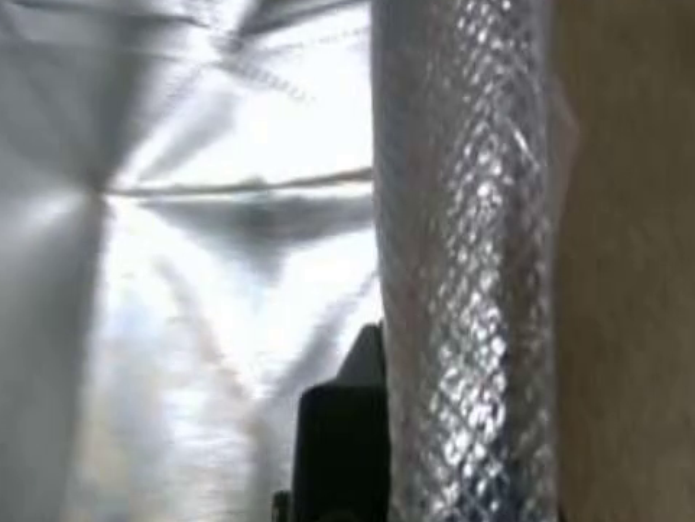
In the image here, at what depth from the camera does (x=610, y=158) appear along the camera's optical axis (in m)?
0.46

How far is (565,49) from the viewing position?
0.49 meters

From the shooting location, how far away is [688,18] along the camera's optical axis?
524 mm

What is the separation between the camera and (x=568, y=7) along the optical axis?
0.52 metres

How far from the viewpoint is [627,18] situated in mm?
516

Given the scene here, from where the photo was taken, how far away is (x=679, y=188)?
0.46m

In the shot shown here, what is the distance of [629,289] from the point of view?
0.43 meters

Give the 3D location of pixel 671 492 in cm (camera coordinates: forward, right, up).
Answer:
(39.8, 18.7, -10.0)

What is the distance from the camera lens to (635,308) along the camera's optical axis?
0.42 meters

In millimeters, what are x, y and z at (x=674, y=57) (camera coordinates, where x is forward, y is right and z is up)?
(504, 229, 106)

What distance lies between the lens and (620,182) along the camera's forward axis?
1.481 ft
